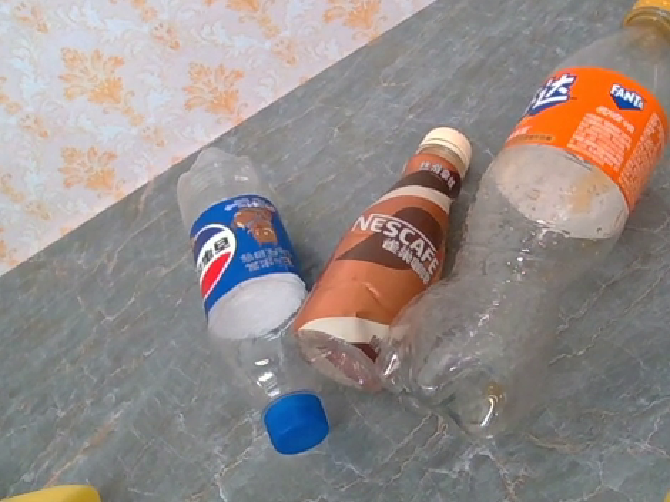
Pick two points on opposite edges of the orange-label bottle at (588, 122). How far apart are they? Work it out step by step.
Actual size ~ 6.5 cm
Endpoints: (535, 95), (658, 158)
Size in the image = sqrt((658 - 535)**2 + (158 - 95)**2) = 138 px
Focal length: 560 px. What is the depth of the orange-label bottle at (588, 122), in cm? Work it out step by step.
Depth = focal length * actual size / size in the image = 560 * 6.5 / 138 = 26.4 cm
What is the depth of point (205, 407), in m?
0.356
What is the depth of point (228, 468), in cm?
32.5
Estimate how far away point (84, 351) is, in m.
0.440
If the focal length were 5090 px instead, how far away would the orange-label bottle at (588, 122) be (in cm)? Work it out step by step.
Depth = focal length * actual size / size in the image = 5090 * 6.5 / 138 = 239.7 cm
